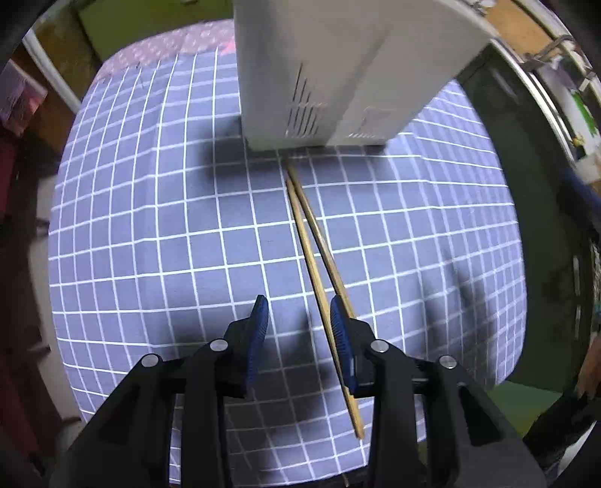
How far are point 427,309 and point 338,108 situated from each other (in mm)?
188

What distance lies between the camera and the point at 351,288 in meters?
0.180

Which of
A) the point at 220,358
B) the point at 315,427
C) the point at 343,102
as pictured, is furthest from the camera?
the point at 315,427

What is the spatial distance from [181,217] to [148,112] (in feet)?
0.445

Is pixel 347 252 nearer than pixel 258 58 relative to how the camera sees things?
No

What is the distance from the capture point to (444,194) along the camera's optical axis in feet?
0.697

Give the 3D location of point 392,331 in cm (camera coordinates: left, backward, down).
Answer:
(-8.2, -18.1, 7.4)

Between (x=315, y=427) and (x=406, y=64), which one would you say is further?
(x=315, y=427)

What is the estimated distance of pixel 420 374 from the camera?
0.215ft

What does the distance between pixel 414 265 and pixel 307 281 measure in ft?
0.333

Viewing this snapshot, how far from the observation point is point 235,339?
8.6 cm

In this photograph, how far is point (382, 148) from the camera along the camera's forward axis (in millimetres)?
205

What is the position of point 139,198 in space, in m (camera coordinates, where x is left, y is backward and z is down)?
(0.138, -0.164, -0.042)

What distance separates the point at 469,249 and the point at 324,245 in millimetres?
174

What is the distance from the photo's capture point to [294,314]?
17.1cm

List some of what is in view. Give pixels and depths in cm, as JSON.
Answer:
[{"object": "blue checked tablecloth", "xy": [169, 225], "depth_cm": 16.5}, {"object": "white utensil holder", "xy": [338, 75], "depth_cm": 10.3}]

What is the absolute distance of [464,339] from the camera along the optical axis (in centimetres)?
19.2

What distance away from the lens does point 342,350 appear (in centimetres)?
9.0
